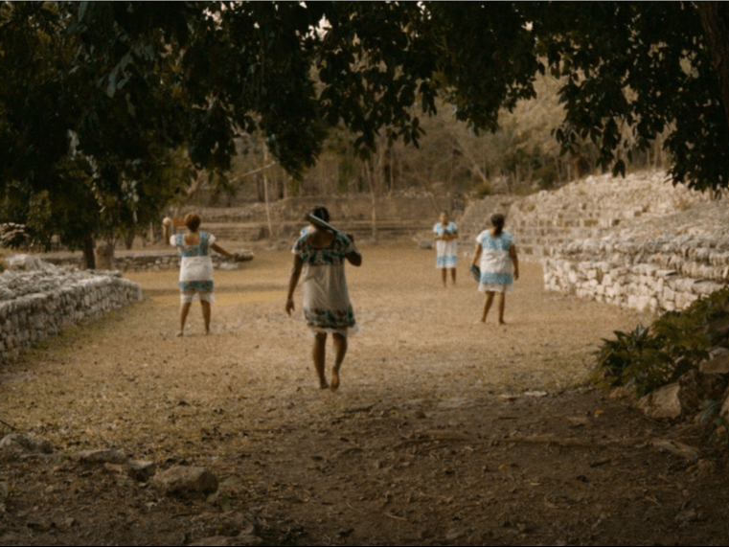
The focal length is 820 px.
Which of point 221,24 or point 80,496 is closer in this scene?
point 80,496

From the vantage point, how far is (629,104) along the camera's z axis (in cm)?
786

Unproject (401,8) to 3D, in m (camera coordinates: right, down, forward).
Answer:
(0.32, -2.31, 7.11)

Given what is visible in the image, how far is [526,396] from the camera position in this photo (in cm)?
735

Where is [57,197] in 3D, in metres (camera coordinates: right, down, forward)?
(-1.57, -0.39, 4.13)

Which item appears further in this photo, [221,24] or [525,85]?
[525,85]

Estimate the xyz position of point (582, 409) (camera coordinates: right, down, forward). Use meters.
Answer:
(1.72, 1.07, 6.47)

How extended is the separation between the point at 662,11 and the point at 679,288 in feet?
19.8

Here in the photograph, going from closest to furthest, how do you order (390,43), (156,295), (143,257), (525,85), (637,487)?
(637,487), (390,43), (525,85), (156,295), (143,257)

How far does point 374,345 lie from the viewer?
439 inches

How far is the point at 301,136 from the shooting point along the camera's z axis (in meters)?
6.34

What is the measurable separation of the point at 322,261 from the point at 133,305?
1080cm

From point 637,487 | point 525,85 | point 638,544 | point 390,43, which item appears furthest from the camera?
point 525,85

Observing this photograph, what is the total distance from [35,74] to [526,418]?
171 inches

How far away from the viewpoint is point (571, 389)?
741cm

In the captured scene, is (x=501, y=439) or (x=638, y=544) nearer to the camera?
(x=638, y=544)

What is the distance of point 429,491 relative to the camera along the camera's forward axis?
4.84 m

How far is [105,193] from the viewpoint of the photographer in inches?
197

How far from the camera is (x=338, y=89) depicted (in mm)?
7121

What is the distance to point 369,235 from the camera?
46.2 m

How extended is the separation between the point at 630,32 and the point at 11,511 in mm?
6794

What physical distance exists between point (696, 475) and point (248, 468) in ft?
9.01

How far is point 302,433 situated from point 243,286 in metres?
16.1
